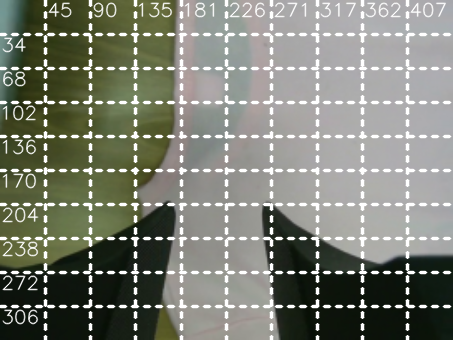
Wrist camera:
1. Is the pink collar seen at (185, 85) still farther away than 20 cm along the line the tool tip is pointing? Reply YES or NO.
NO.
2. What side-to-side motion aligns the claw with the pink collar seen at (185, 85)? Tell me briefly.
Close to 2.6 cm left.
